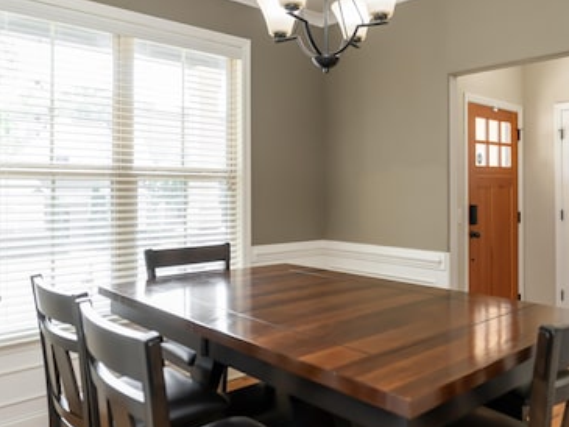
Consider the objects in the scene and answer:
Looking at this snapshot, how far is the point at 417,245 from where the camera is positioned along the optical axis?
11.2 feet

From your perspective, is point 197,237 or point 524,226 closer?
point 197,237

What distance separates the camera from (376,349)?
1.34m

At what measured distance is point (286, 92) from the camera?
384 cm

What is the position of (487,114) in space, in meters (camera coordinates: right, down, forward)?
(1.77, -0.87, 4.26)

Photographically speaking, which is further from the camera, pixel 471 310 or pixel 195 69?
pixel 195 69

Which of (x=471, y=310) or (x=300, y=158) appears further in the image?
(x=300, y=158)

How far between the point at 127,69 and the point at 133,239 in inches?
40.3

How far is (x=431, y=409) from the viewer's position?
106 cm

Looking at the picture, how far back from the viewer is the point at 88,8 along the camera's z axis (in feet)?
9.76

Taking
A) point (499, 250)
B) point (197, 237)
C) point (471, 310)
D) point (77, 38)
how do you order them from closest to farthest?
point (471, 310)
point (77, 38)
point (197, 237)
point (499, 250)

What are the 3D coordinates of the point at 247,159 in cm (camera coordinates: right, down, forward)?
(-25, -39, 366)

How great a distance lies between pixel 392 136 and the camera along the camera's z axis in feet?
11.6

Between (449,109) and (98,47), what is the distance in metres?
2.16

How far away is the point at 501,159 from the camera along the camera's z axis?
443 centimetres

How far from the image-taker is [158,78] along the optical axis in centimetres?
328

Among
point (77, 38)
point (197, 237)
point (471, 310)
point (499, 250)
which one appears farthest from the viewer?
point (499, 250)

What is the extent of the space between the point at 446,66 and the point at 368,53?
693 mm

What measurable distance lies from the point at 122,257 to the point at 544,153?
12.1 ft

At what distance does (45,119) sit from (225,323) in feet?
6.12

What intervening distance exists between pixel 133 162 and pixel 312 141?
1.39 metres

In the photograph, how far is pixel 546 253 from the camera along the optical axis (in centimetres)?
451

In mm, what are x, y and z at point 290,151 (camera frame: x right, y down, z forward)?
(57, -472, 3884)
